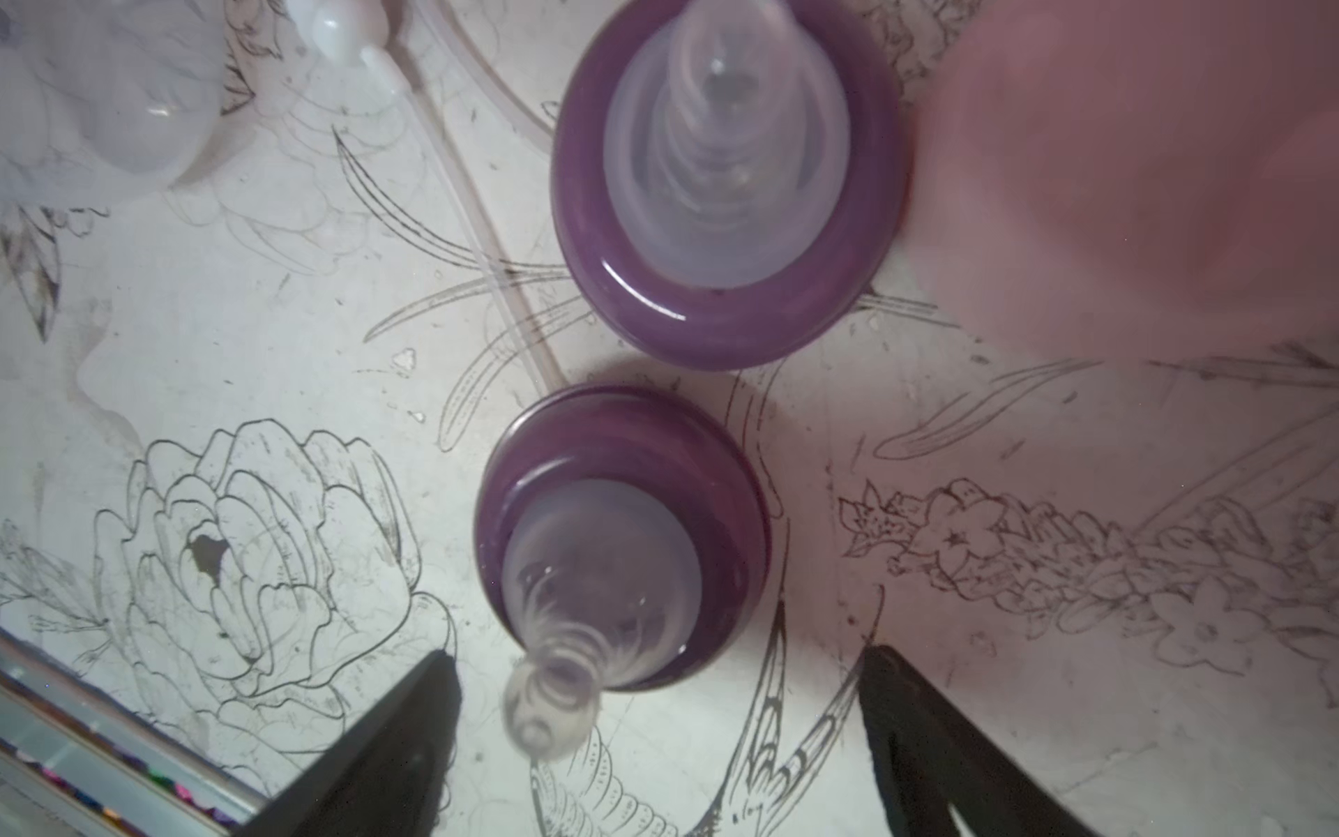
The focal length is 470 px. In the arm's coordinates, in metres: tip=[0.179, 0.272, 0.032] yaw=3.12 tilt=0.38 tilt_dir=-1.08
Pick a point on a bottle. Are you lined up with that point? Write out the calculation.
Bottle: pixel (788, 216)
Going straight down, the gripper lands at: (662, 673)
Offset right in the image ≈ 0.021 m
Offset up in the image ≈ 0.081 m
Image right, in the arm's axes = (cos(yaw), sin(yaw)) = (cos(3.12), sin(3.12)) = (-1.000, 0.022)
Image up, in the arm's axes = (-sin(yaw), cos(yaw)) = (-0.022, -1.000)
Move = offset right × image right + offset up × image up = 0.021 × (-1.000, 0.022) + 0.081 × (-0.022, -1.000) = (-0.023, -0.081) m
Target = tip + move = (0.179, 0.272) + (-0.023, -0.081) = (0.156, 0.191) m
Distance to move = √((-0.023)² + (-0.081)²) = 0.084 m
Lined up (within 0.02 m)? 0.084 ≥ 0.02, so no
